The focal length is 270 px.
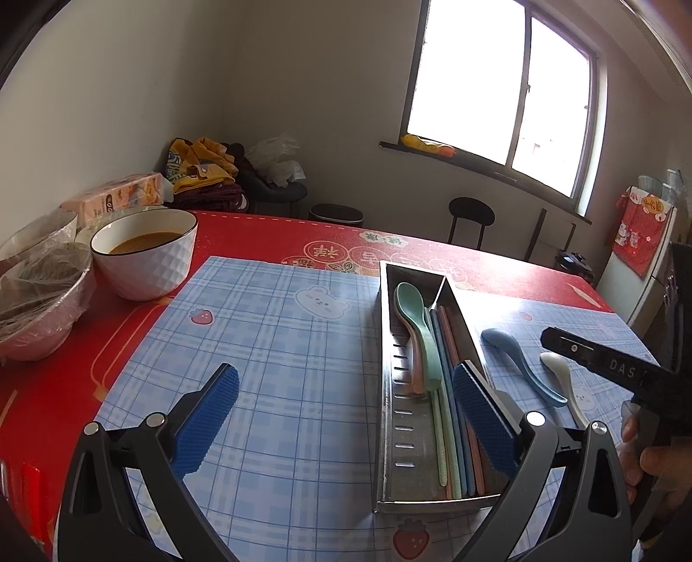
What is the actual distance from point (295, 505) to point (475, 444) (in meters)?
0.140

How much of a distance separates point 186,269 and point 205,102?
968 mm

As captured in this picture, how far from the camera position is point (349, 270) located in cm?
39.1

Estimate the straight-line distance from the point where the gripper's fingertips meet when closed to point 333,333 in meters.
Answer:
0.137

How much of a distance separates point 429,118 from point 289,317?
133.4cm

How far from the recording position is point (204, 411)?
0.251 feet

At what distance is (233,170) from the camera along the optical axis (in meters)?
0.766

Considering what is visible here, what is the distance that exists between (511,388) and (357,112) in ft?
3.894

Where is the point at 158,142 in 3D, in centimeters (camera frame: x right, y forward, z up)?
(-59.6, 60.7, 46.9)

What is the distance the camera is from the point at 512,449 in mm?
56

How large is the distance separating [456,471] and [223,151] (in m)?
0.993

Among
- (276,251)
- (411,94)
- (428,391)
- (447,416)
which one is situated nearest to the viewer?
(447,416)

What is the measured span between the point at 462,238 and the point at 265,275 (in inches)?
47.07

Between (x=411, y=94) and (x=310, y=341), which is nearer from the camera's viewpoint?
(x=310, y=341)

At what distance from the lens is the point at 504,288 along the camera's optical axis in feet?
1.418

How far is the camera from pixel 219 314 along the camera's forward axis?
0.261 m

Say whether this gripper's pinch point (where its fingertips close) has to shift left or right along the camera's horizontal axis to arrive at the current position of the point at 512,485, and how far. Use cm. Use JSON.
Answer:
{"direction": "right", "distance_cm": 3.9}

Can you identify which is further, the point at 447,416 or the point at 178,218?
the point at 178,218

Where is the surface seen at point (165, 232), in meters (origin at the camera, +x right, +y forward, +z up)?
(-0.251, 0.309, 0.078)

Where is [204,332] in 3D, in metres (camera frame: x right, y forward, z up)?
(-0.137, 0.234, -0.044)

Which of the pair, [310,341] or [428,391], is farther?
[310,341]

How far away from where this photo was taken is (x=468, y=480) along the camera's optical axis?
14.0cm

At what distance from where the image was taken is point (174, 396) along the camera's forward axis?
167 millimetres

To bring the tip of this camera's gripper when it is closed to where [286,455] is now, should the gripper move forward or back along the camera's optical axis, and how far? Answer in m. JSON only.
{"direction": "forward", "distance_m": 0.021}

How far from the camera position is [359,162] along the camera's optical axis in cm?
112.1

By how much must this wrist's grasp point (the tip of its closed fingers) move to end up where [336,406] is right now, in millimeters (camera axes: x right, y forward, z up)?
(-5, 64, -58)

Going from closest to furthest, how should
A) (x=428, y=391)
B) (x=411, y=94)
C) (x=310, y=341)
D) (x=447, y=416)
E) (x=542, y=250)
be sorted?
(x=447, y=416) < (x=428, y=391) < (x=310, y=341) < (x=411, y=94) < (x=542, y=250)
